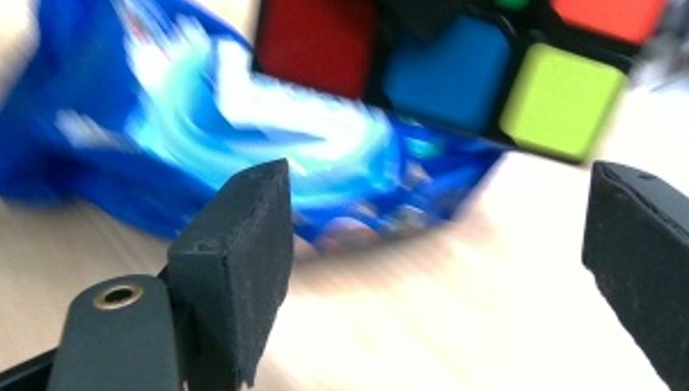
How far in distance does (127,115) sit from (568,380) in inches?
7.58

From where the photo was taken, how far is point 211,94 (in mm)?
204

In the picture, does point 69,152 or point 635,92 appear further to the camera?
point 635,92

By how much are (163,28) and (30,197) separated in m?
0.098

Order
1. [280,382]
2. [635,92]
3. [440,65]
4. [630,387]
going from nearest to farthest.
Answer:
[440,65]
[280,382]
[630,387]
[635,92]

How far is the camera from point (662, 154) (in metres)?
0.349

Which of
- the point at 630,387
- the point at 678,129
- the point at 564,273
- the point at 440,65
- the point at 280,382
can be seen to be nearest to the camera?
the point at 440,65

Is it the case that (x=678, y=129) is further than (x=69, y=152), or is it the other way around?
(x=678, y=129)

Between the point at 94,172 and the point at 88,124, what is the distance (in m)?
0.016

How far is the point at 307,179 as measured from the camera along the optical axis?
0.667ft

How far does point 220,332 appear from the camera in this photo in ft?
0.222

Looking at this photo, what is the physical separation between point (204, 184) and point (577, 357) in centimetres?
15.5

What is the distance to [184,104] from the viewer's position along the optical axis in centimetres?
20.6

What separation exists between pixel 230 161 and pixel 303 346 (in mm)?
77

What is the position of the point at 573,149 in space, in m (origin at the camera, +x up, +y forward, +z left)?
(0.010, 0.105, -0.051)

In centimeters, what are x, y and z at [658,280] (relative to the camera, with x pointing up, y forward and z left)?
(-1.4, 7.7, -5.1)

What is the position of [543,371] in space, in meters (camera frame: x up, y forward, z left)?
(-0.066, 0.182, -0.074)

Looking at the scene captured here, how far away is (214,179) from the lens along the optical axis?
7.59 inches

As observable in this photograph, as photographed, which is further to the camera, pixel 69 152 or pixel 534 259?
pixel 534 259

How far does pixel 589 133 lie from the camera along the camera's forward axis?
103 mm

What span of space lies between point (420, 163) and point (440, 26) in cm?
18.4

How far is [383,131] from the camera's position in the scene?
0.745 feet

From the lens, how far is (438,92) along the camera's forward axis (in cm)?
10.3
